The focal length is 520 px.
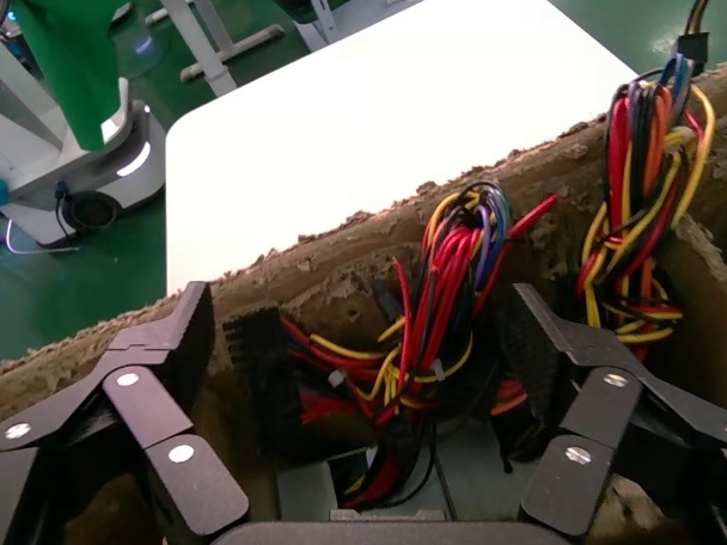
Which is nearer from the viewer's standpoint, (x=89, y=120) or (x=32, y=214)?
(x=89, y=120)

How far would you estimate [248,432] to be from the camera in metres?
0.236

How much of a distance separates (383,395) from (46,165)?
6.124 feet

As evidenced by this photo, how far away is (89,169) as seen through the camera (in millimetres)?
1701

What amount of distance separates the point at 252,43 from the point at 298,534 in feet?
8.035

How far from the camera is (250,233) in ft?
2.102

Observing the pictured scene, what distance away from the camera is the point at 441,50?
2.437 ft

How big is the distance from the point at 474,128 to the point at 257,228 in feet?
0.940

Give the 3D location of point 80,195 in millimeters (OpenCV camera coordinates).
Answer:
(-966, -263, 1707)

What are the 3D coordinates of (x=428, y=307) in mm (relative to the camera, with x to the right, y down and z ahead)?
(21, 11, 171)

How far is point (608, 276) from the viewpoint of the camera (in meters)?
0.168

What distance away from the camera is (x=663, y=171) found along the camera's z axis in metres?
0.162

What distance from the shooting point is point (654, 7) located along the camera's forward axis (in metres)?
1.650

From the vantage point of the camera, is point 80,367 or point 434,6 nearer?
point 80,367

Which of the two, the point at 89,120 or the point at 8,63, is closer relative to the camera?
the point at 89,120

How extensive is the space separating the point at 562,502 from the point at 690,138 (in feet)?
0.441

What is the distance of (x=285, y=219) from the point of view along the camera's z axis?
0.636m

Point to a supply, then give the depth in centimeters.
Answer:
[376, 490], 24.4 centimeters
